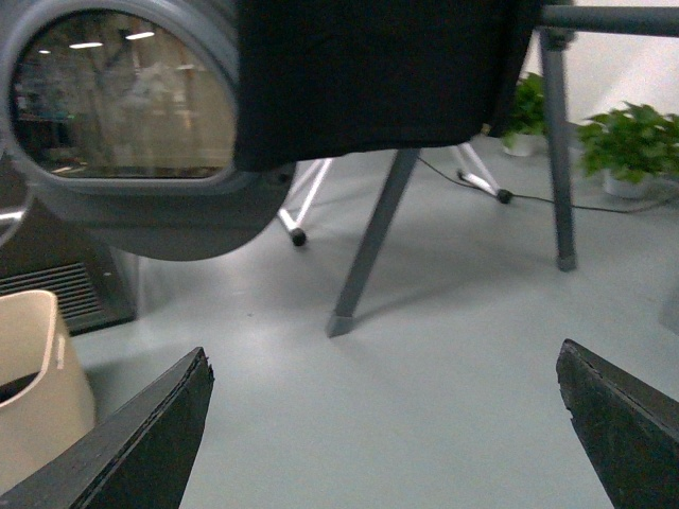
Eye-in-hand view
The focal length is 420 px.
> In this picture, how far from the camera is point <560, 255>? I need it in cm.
108.5
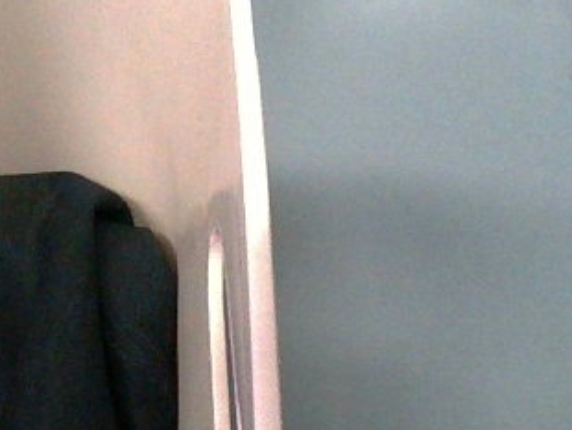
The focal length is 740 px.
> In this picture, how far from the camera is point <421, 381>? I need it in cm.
35.7
